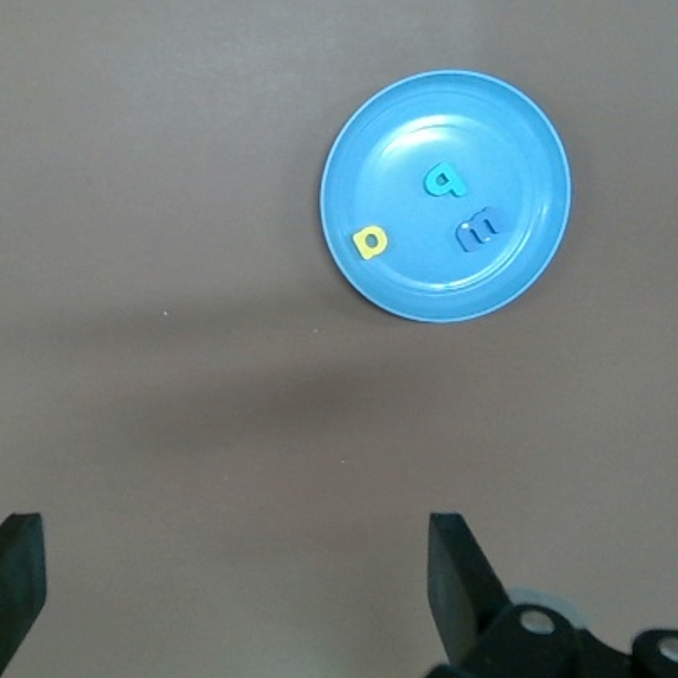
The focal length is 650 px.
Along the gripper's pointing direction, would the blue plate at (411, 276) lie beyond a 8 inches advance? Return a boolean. True
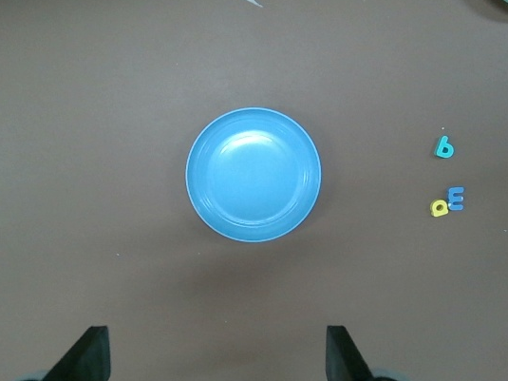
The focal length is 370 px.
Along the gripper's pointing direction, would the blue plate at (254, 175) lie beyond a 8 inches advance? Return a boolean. True
